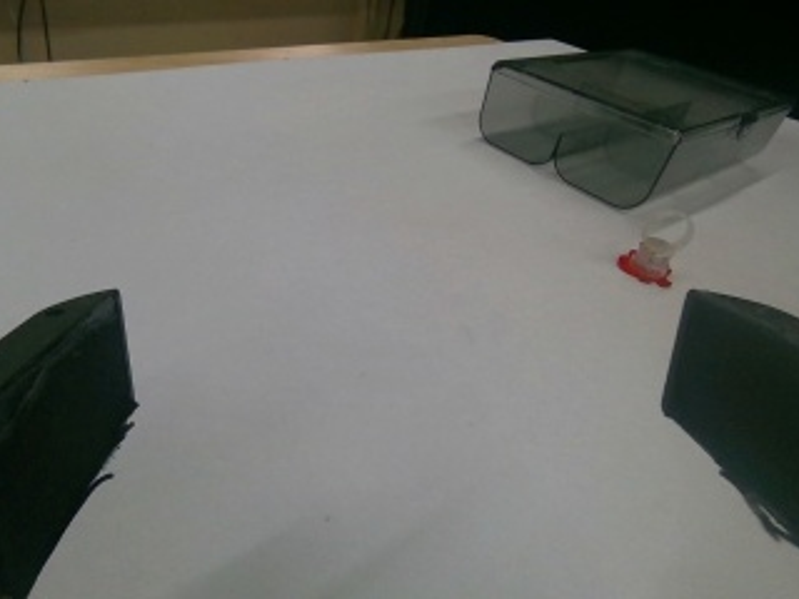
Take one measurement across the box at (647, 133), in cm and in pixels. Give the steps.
Actual size ~ 17.2 cm
Opposite edges: (490, 84), (735, 162)
Apparent size = sqrt((735 - 490)**2 + (162 - 84)**2) = 257 px
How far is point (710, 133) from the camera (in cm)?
28.5
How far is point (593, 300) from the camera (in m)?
0.233
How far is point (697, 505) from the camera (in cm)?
15.7
